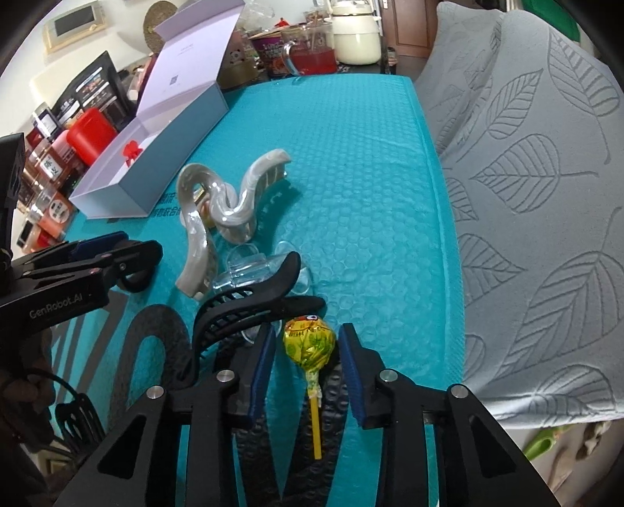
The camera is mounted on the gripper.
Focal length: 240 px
distance camera to pixel <447, 124> (inches) = 16
distance camera to pixel <287, 198> (inches) = 7
distance camera to pixel <361, 207> (inches) = 6
distance camera to pixel <295, 85> (inches) = 11
distance camera to pixel <307, 230> (inches) = 7
